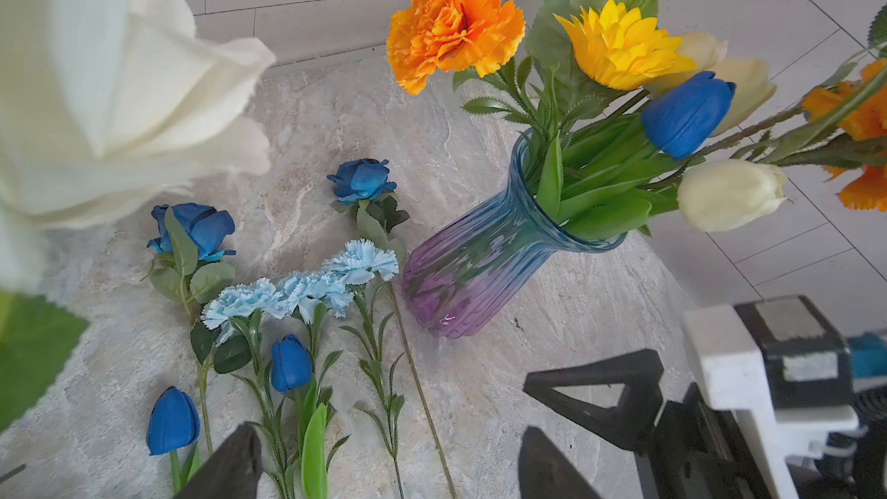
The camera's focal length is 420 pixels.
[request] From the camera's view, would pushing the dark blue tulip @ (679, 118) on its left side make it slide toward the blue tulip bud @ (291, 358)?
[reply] no
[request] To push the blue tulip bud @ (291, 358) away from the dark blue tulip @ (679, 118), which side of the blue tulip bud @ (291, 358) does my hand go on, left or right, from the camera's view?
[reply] right
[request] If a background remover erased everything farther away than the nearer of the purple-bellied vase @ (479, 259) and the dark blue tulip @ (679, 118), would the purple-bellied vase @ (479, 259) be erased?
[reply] yes
